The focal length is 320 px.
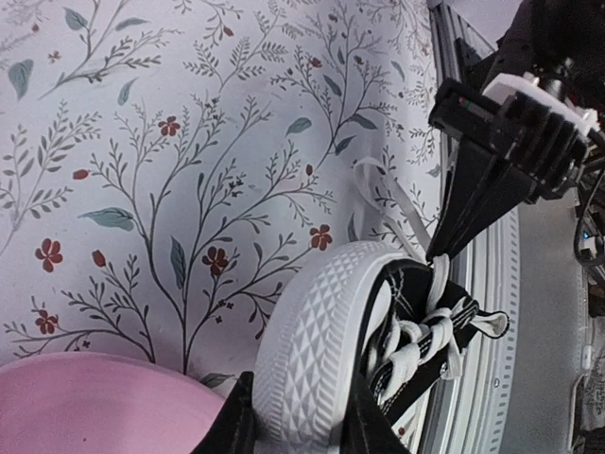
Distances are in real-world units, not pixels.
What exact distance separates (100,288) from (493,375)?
36.4 cm

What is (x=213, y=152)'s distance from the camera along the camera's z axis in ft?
0.637

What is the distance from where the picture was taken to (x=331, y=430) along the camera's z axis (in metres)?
0.065

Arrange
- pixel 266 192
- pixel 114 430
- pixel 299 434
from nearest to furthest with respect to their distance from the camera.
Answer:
pixel 299 434, pixel 114 430, pixel 266 192

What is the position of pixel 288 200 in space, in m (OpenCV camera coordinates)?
(-0.007, -0.015, 0.212)

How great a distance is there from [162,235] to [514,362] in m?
0.395

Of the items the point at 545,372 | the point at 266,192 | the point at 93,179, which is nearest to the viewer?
the point at 93,179

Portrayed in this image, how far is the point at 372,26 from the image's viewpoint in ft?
1.041

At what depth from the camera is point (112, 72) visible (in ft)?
0.564

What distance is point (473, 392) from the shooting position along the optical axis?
25.7 cm

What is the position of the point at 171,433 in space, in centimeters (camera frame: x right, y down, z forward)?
(-6.9, 11.3, 13.8)

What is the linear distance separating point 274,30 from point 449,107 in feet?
0.558

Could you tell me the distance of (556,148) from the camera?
0.267 ft

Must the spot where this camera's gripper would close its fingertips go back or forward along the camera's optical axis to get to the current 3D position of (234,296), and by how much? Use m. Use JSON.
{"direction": "forward", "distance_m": 0.087}

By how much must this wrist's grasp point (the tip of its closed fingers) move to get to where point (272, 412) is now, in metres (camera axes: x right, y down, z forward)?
(-0.007, -0.007, -0.027)

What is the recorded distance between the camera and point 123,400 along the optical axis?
0.428 ft

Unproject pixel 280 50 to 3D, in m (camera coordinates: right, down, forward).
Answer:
(-0.016, -0.142, 0.241)

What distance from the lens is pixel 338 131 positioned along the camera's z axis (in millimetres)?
248

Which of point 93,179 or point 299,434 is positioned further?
point 93,179

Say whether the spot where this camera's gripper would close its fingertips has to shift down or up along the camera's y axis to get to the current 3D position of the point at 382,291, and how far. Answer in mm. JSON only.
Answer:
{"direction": "up", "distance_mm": 28}

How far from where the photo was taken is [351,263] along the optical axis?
0.293 ft

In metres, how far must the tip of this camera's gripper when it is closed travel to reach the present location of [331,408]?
0.030

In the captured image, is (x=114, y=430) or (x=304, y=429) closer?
(x=304, y=429)

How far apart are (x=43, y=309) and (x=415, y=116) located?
34.4cm

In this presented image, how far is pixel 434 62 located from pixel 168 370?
0.437m

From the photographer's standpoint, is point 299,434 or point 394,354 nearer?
point 299,434

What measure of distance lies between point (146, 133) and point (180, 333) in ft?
0.389
